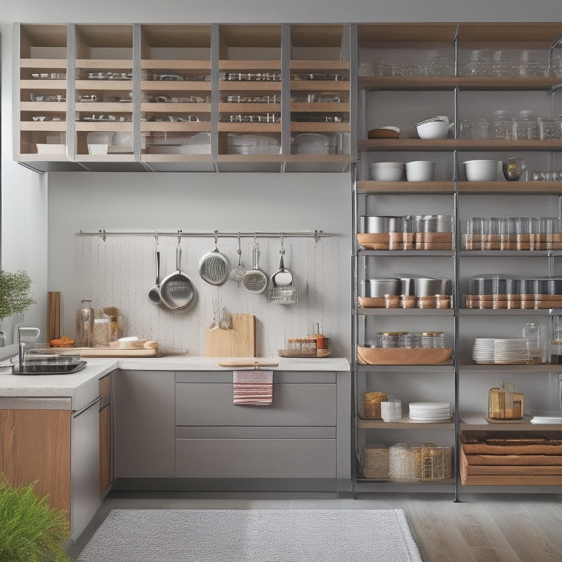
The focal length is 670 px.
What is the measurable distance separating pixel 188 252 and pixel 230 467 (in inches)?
55.2

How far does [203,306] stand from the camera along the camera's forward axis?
4.35 m

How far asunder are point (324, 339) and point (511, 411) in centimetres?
118

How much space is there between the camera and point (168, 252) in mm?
4363

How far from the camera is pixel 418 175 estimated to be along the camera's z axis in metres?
3.98

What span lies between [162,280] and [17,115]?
4.29 feet

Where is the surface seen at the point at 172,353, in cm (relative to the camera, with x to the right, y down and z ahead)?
(-70, 47, 430)

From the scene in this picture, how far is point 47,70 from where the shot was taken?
12.8ft

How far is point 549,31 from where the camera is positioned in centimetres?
402

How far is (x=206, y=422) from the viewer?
3.84 metres

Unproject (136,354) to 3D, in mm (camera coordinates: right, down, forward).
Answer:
(-872, 444, 4020)

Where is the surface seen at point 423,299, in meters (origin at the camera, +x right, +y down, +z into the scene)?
(0.83, 0.11, 3.89)

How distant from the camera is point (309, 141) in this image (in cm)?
394

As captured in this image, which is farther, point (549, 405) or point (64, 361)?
point (549, 405)

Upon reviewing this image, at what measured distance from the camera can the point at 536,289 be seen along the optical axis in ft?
12.8

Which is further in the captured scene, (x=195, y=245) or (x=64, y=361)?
(x=195, y=245)

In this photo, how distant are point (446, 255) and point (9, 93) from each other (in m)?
2.77

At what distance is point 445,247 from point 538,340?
0.87 metres

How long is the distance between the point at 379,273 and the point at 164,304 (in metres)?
1.41

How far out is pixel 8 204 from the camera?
12.8ft
